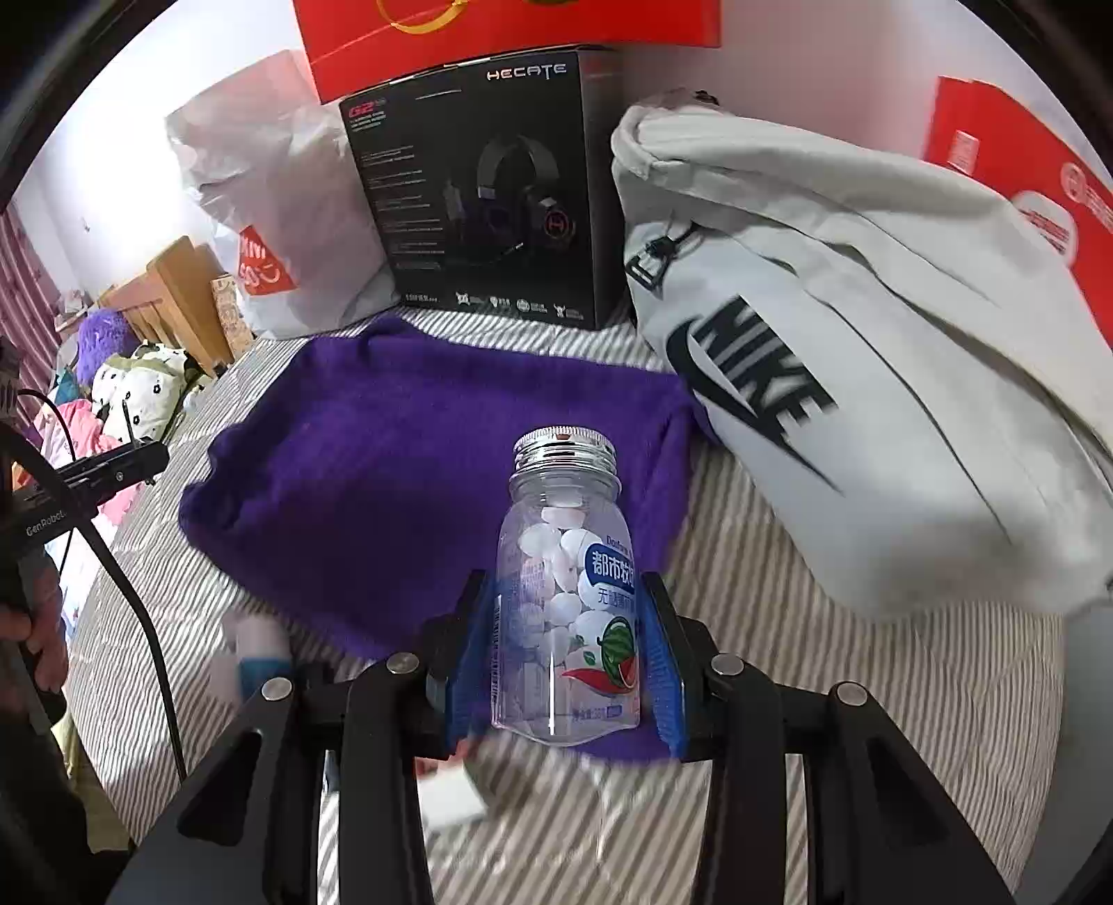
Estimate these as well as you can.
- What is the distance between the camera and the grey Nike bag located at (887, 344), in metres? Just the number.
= 0.134
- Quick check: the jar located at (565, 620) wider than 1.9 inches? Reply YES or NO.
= NO
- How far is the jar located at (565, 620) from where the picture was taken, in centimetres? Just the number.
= 8.9
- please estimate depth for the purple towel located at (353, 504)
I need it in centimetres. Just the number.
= 26.0
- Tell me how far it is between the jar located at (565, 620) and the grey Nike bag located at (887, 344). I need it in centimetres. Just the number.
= 16.4
